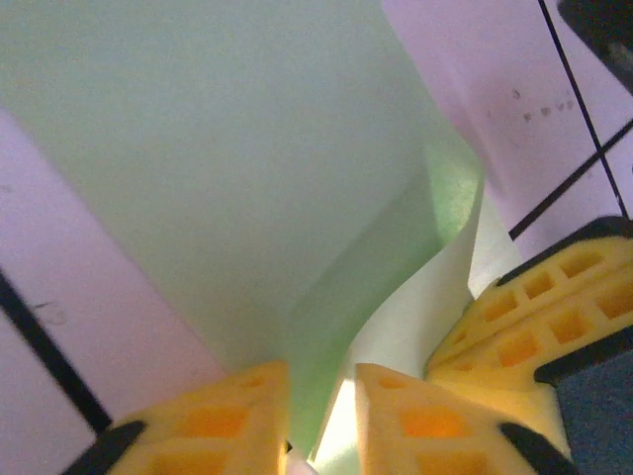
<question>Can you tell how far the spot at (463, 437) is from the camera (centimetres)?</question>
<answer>6.1cm</answer>
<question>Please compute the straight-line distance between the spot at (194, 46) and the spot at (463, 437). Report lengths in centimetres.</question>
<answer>9.8cm</answer>
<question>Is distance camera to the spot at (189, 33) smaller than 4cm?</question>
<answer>nope</answer>
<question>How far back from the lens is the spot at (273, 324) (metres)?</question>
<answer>0.096m</answer>
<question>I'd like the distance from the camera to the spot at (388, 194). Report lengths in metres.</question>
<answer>0.114m</answer>
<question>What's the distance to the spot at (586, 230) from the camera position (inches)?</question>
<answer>4.4in</answer>
